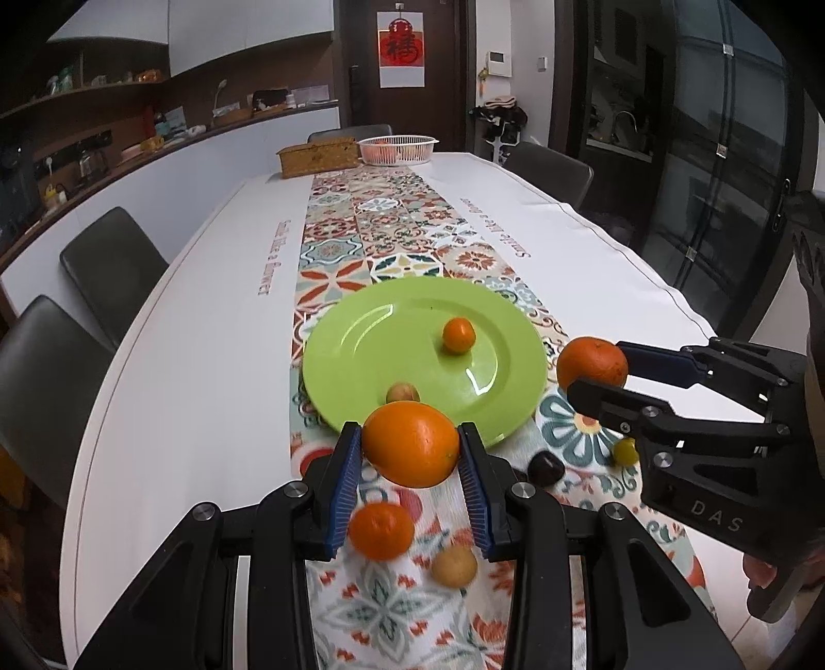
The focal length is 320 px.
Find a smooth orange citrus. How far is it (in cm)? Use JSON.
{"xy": [408, 440], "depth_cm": 10.4}
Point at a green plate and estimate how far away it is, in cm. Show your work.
Pixel: (379, 338)
Opposite edges: (306, 345), (546, 371)
Size in pixels = √((546 - 306)² + (371 - 345)²) = 241 px
Physical size ≈ 21.9 cm
Distance from the camera = focal length × physical size / size in pixels = 320 × 21.9 / 241 = 29.1 cm
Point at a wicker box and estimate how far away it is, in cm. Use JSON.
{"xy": [325, 154], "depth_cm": 84.8}
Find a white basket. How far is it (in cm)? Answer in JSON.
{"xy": [388, 150], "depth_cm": 84.2}
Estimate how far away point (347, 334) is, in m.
0.31
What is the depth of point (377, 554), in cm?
15.8
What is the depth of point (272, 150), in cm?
149.2
